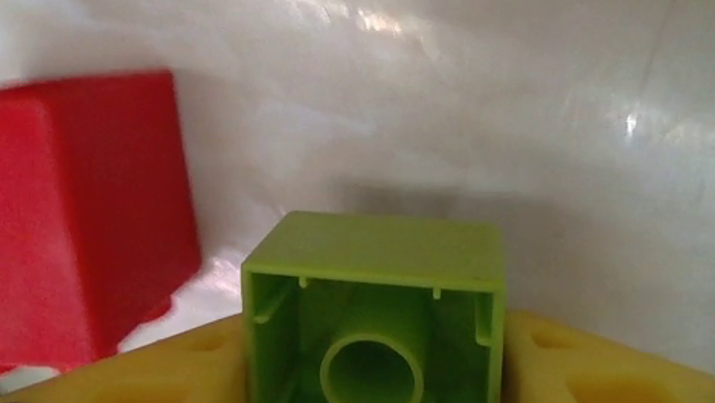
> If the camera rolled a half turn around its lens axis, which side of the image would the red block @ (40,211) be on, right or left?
right
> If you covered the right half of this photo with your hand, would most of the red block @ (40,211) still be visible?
yes
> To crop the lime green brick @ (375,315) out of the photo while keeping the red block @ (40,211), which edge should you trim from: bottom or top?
bottom
